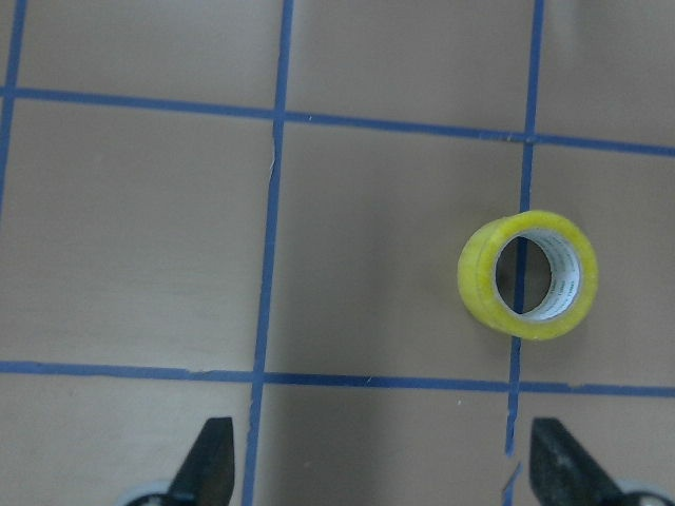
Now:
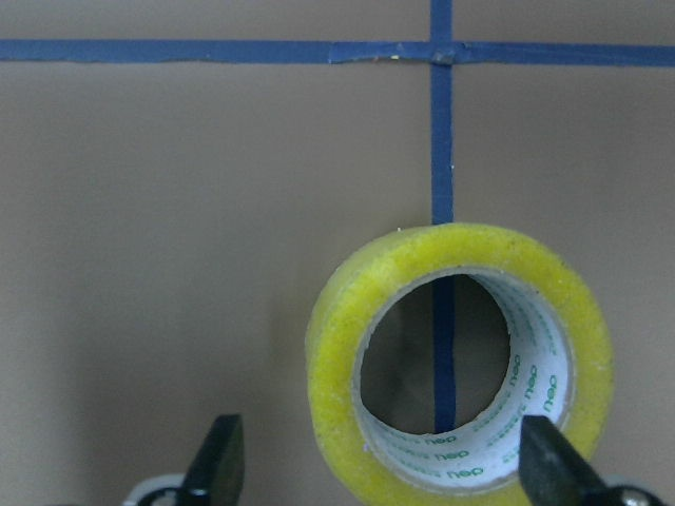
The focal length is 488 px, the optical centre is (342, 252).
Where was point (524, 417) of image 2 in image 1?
on the gripper
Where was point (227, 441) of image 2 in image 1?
on the gripper
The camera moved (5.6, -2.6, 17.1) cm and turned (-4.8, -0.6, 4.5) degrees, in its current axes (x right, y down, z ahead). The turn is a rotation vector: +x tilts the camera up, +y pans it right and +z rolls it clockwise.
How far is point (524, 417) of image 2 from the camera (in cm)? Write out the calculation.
In image 1: it moves with the camera, so can't triangulate
Depth ≈ 14.7 cm
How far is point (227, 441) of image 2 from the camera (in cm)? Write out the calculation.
In image 1: it moves with the camera, so can't triangulate
Depth ≈ 13.1 cm
